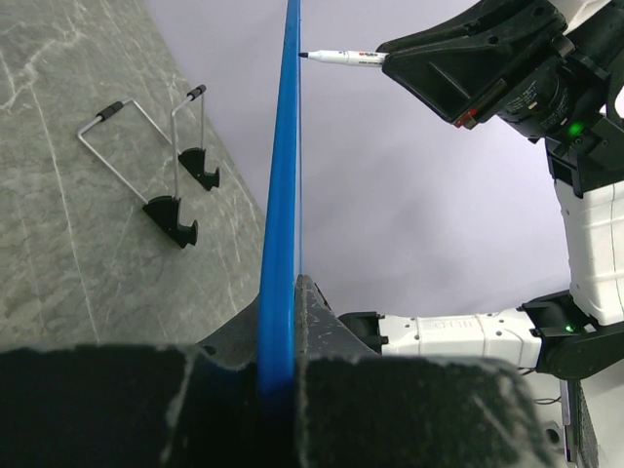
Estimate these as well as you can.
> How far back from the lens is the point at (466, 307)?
78.0 centimeters.
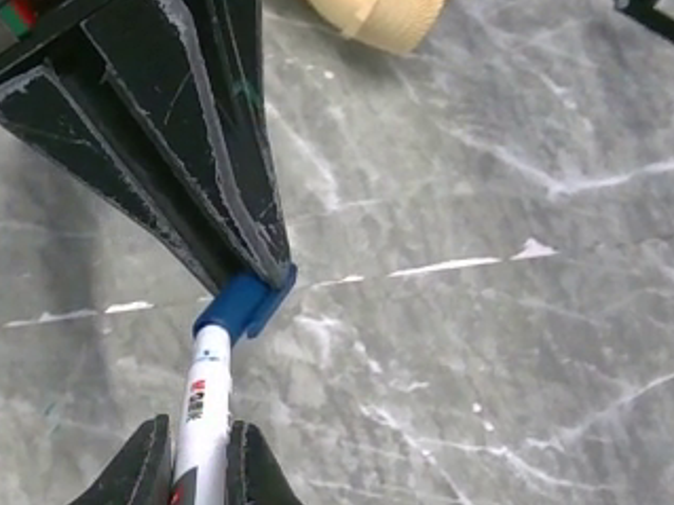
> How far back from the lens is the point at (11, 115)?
18.6 centimeters.
